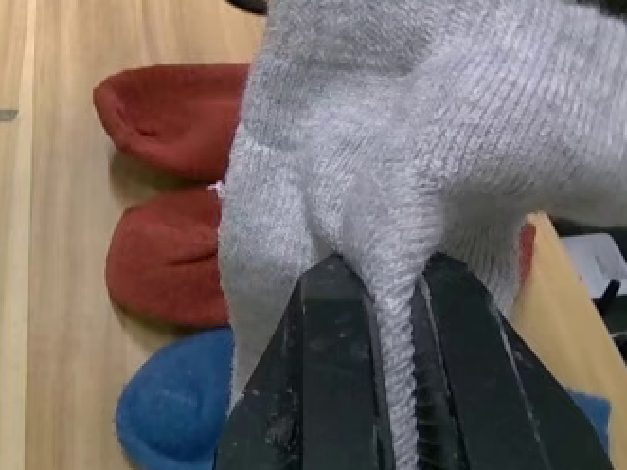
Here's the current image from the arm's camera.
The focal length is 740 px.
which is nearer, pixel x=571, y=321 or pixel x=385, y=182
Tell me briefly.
That's pixel x=385, y=182.

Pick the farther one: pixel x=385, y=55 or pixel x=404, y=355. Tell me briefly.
Pixel x=385, y=55 is the more distant one.

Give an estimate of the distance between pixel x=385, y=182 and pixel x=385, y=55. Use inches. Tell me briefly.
Best guess: 0.9 inches.

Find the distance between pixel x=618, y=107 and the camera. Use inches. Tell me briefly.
That's 3.6 inches.

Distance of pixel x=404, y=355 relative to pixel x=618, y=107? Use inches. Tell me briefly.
Around 1.7 inches, point to point.

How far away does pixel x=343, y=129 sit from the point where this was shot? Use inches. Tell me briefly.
Somewhere near 4.1 inches.

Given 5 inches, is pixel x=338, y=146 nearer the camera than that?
yes

